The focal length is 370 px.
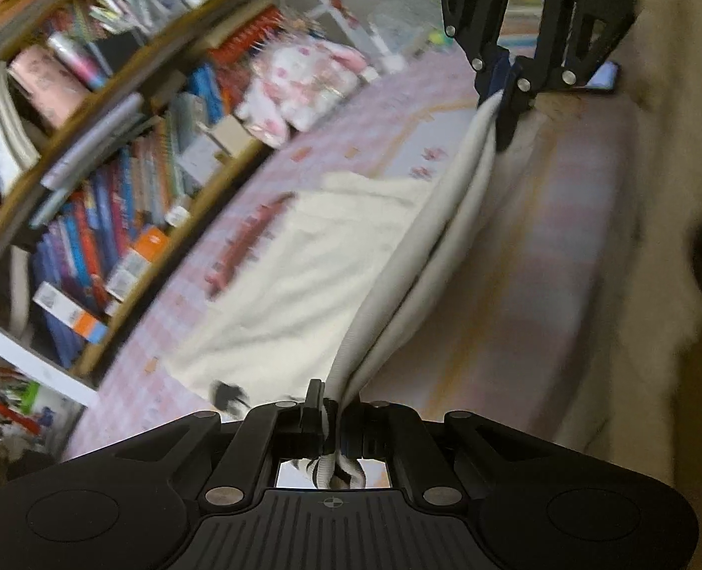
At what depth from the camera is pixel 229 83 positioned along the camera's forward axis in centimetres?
64.4

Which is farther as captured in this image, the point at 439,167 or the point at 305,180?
the point at 305,180

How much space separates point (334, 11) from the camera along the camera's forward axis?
2.189ft

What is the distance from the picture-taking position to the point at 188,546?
0.043 metres

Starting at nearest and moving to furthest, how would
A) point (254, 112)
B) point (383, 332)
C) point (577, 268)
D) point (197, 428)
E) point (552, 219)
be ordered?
point (197, 428)
point (383, 332)
point (577, 268)
point (552, 219)
point (254, 112)

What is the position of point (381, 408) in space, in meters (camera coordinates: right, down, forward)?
(0.009, 0.036, 0.104)

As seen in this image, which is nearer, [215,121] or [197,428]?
[197,428]

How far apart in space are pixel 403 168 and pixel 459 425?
351 mm

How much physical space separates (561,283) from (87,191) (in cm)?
70.7

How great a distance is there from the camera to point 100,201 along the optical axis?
554 millimetres

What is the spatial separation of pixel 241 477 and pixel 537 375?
0.187 m

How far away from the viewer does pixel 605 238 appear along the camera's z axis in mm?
216

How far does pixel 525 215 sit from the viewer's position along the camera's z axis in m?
0.267

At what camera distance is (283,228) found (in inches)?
16.25

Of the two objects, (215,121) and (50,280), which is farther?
(215,121)

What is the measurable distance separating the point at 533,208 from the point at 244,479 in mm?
280

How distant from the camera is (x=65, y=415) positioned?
0.543 metres

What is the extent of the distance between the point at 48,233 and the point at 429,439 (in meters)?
0.712

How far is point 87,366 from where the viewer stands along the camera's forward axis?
536 millimetres

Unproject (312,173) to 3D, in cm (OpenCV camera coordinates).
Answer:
(-5.3, -15.9, 51.6)

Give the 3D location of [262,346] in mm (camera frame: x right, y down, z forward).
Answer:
(-76, 52, 310)

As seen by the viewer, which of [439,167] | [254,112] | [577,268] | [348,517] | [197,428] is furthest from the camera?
[254,112]
